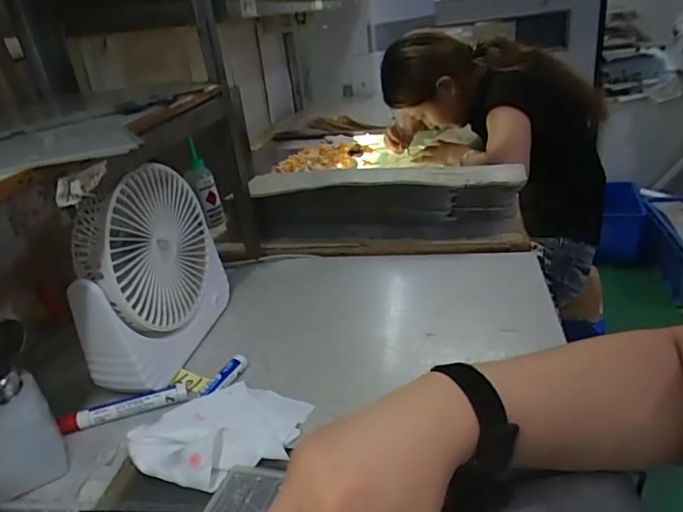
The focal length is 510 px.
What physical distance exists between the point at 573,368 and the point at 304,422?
22.5cm

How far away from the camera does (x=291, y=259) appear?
756 millimetres

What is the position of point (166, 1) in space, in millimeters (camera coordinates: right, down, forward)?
(-223, -326, 651)

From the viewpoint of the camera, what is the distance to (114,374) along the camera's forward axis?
0.48m

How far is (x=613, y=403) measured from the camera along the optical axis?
1.127 ft

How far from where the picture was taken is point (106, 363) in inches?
18.74

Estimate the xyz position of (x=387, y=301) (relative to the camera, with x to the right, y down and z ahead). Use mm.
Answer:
(56, 56, 622)

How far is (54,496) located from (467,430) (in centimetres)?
33.5

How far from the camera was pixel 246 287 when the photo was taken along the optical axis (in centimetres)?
67.6

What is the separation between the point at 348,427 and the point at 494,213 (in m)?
0.54

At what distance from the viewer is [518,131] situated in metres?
1.03

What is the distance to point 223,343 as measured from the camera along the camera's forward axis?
59.9 centimetres

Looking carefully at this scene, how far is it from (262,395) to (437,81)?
39.39 inches

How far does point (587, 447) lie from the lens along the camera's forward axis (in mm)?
331

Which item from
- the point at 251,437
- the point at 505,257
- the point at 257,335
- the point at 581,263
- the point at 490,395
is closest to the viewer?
the point at 490,395

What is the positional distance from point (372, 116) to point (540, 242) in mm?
1547

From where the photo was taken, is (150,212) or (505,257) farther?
(505,257)

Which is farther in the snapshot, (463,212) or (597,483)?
(463,212)

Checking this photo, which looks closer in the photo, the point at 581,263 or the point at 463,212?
the point at 463,212

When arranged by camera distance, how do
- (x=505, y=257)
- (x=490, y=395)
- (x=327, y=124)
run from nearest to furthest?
(x=490, y=395) → (x=505, y=257) → (x=327, y=124)

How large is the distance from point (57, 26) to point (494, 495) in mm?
729

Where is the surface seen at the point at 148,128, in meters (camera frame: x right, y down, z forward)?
(-0.174, -0.115, 0.459)

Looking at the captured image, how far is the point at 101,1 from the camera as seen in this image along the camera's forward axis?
0.70 metres
